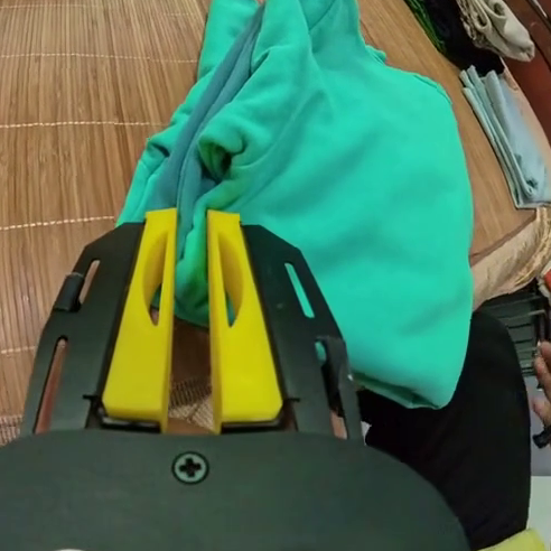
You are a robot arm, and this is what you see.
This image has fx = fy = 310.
How far is the point at (96, 0) from me, looking through this camera? Measure in cm.

18 centimetres

How far is the point at (129, 184) from where the picture was taken? Measure in cm.

17 centimetres

Distance, the point at (229, 379) to the point at (6, 379)? Measure in cm.

13 centimetres

Find the distance between the point at (129, 184) and the point at (10, 301). Measure in cm.

10 centimetres

Is the point at (10, 301) or the point at (106, 209) the nearer one?

The point at (10, 301)

please estimate depth for the point at (244, 411)
Measure in cm.

7 centimetres

Estimate depth: the point at (229, 379). Measure in cm.

7 centimetres

